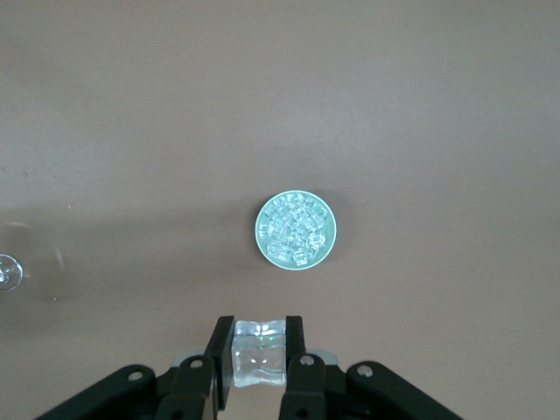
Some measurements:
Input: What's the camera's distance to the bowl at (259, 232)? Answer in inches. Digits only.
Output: 22.5
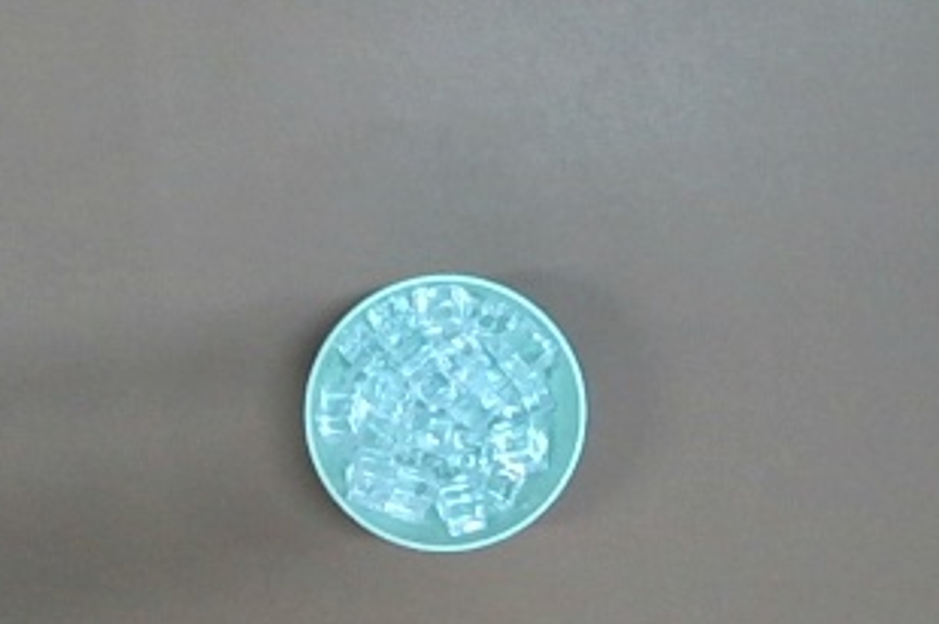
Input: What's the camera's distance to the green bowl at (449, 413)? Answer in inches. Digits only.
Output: 22.9
